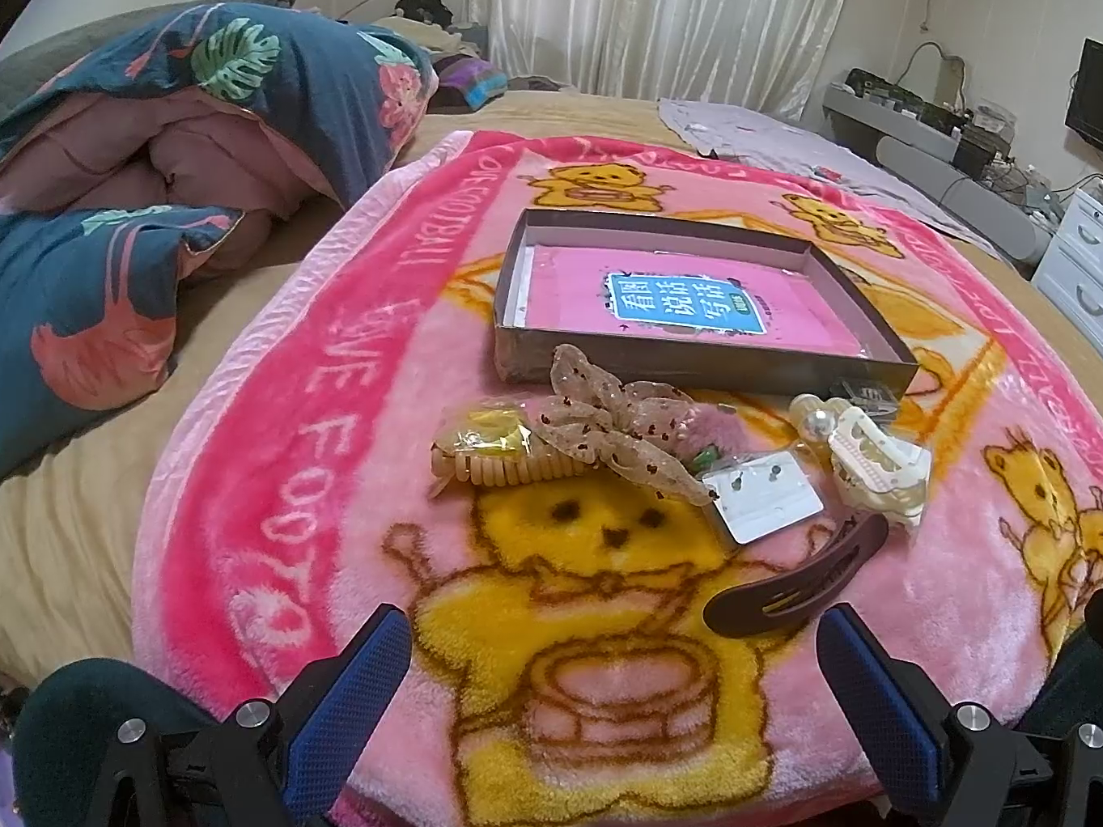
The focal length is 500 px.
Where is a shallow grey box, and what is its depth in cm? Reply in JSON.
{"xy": [532, 349], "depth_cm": 28.7}
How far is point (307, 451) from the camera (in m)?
0.253
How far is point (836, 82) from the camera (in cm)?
210.3
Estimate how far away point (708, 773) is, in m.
0.194
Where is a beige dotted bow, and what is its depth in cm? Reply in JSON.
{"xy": [613, 430], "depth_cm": 24.9}
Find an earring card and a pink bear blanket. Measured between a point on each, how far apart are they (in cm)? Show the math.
Earring card: pixel (762, 494), depth: about 24.5 cm
Pink bear blanket: pixel (289, 478), depth: about 24.0 cm
Difference in the image plane: about 25.9 cm
Depth difference = 24.5 - 24.0 = 0.5 cm
Distance = sqrt(difference in the image plane^2 + depth difference^2) = sqrt(25.9^2 + 0.5^2) = 25.9 cm
